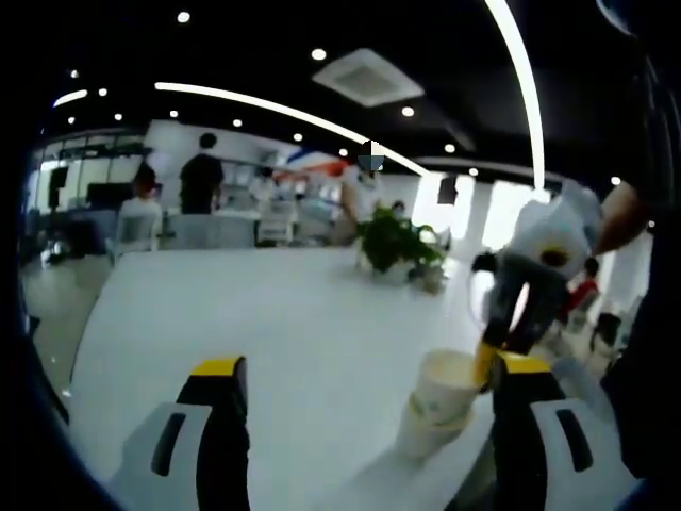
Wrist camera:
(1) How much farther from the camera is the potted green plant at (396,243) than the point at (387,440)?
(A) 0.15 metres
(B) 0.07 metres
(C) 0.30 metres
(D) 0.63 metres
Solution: D
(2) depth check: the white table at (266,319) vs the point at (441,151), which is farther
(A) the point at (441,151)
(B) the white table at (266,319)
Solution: A
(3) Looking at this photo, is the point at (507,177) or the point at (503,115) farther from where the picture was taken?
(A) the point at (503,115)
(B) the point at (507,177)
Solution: B
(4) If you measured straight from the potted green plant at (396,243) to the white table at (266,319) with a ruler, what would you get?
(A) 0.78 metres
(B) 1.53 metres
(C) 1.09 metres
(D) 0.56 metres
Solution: D
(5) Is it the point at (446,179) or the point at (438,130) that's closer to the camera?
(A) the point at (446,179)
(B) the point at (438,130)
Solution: A
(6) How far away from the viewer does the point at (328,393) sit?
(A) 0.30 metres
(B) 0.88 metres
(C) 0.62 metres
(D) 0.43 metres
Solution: A
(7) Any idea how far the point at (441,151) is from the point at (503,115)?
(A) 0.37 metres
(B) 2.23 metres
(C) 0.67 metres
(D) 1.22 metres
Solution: B
